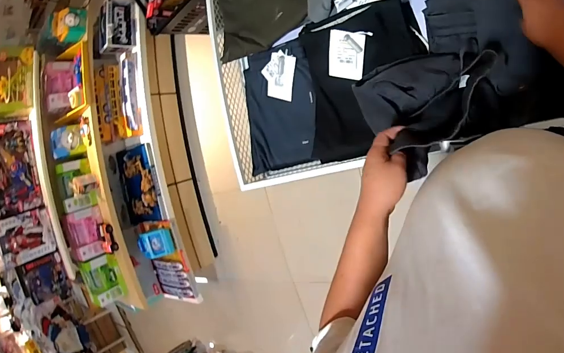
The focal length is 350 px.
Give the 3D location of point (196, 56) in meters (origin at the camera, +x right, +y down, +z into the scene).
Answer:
(-0.558, -0.700, 2.011)

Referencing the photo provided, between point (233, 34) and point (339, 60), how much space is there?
0.333 metres

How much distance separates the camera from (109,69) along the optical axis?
1808mm

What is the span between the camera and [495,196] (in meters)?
0.300

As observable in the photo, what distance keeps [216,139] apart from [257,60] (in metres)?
1.151

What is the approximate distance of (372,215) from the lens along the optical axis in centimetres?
49.3

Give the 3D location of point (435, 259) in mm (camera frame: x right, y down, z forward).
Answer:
(144, 82, 306)

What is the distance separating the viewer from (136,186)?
1.907 meters

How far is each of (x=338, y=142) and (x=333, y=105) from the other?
0.302 ft

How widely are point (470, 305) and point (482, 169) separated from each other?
0.189 meters

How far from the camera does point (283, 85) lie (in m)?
0.903

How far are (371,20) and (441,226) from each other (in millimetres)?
509

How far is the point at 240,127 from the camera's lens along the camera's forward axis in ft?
3.148

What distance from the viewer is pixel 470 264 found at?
26.2cm

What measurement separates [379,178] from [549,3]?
1.371 feet

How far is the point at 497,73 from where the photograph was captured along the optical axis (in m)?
0.551

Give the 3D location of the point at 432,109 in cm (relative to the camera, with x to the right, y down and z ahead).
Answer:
(25.7, -11.8, 55.7)

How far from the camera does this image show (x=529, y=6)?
418mm
